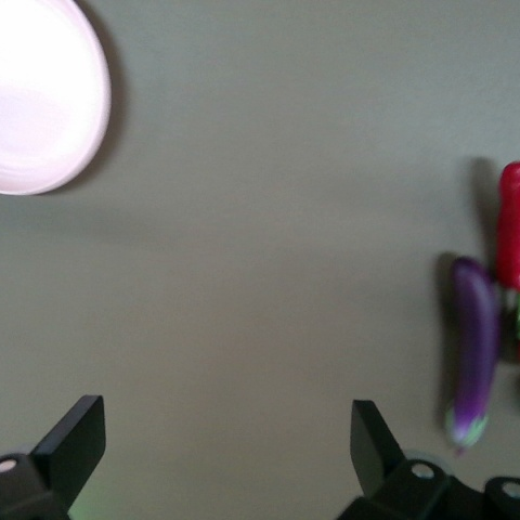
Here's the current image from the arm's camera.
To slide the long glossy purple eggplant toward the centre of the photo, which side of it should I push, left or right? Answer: Right.
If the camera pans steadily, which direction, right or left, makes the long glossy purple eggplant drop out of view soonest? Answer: Left.
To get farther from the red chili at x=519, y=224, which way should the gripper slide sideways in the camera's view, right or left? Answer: Left.
